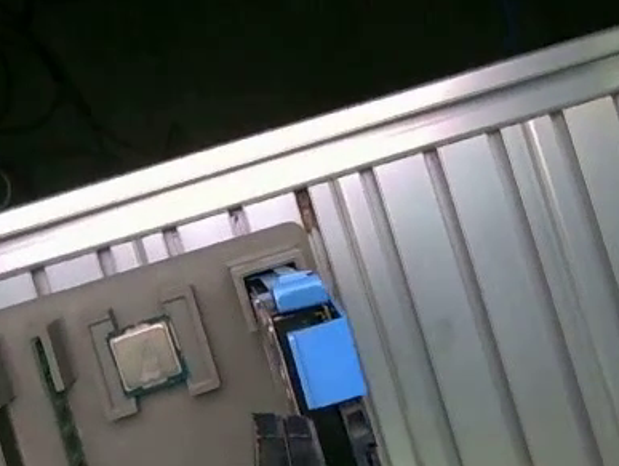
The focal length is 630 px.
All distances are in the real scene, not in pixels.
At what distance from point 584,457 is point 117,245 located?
0.987 feet

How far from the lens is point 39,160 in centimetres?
115.3

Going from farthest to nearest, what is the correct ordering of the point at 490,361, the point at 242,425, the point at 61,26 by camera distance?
the point at 61,26 → the point at 490,361 → the point at 242,425

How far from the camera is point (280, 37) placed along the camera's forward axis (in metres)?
1.21

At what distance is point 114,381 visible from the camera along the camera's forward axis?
34.3cm

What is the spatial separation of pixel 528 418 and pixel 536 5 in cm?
109.0

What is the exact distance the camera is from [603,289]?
1.296 feet

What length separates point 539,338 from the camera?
15.38 inches

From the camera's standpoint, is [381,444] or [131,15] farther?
[131,15]

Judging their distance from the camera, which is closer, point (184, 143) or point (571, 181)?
point (571, 181)

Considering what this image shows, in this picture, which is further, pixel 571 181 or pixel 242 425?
pixel 571 181

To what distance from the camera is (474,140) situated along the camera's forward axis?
1.259 feet

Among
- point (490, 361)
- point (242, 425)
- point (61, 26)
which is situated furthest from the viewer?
point (61, 26)

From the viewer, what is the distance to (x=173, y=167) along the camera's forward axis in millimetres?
362

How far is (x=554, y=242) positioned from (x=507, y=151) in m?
0.06

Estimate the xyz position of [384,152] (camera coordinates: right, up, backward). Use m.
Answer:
(0.044, 0.047, -0.378)

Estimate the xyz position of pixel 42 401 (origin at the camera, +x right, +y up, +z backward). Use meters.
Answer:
(-0.150, -0.095, -0.346)

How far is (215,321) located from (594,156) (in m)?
0.24

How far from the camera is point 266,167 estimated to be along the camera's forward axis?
371mm

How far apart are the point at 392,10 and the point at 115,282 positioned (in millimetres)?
1032

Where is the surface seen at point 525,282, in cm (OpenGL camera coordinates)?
(12.6, -2.9, -38.9)

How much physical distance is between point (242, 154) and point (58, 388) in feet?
0.54

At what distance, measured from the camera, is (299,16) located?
3.965ft
